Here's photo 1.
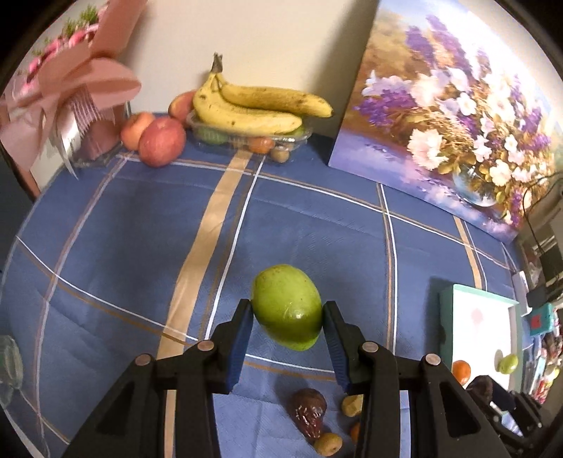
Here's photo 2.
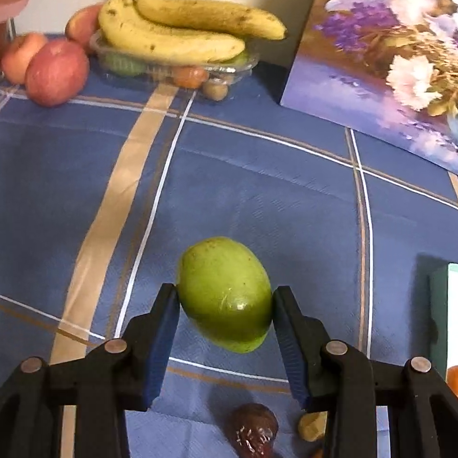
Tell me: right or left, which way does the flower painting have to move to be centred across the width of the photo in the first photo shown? left
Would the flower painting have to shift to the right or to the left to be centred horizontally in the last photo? left
